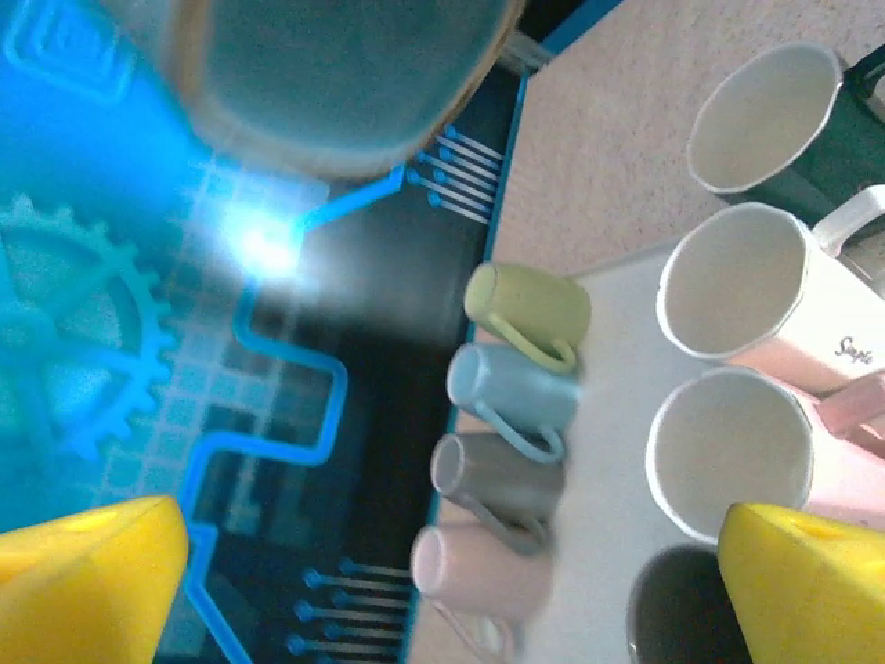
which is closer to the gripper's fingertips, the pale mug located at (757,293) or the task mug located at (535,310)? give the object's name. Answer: The pale mug.
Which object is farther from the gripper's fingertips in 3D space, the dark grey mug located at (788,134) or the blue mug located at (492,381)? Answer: The blue mug.
